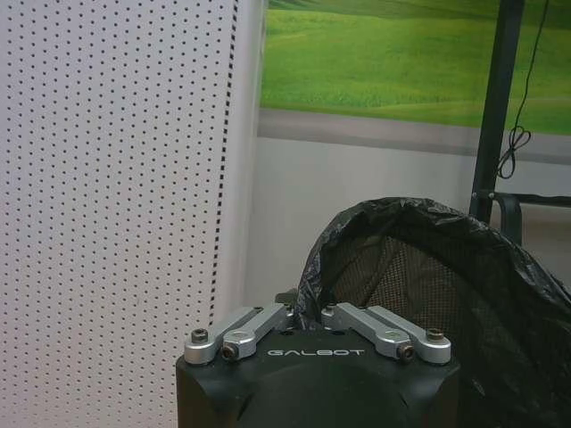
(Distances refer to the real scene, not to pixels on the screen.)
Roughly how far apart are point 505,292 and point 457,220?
69mm

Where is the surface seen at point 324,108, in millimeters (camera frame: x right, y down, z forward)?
(107, -329, 1039)

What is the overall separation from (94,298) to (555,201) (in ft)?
3.068

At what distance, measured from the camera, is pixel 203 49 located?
51.9cm

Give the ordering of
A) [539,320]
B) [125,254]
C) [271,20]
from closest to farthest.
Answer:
[539,320], [125,254], [271,20]

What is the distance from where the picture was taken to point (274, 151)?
1.053m

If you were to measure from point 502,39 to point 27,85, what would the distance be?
1.043 metres

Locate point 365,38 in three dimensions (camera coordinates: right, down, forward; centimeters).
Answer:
(22.5, -52.7, 101.8)

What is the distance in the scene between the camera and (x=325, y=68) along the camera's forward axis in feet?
3.370

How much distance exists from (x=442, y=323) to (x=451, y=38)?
1.015 meters

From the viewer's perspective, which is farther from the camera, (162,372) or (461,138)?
(461,138)

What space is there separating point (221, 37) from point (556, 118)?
1041 mm

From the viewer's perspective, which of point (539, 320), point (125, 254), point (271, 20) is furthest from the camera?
point (271, 20)

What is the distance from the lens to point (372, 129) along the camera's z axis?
1046 mm

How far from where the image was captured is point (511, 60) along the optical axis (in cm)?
88.8

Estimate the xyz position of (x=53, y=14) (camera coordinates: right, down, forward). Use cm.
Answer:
(-34.7, -30.2, 51.2)

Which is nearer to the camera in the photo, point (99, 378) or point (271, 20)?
point (99, 378)

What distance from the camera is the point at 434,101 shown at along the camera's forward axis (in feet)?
3.403

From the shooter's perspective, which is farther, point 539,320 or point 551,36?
point 551,36

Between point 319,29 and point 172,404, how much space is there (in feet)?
3.296

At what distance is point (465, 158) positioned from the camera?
3.465ft

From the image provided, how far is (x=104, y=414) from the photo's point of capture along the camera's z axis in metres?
0.577

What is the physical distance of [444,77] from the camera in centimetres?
103.0
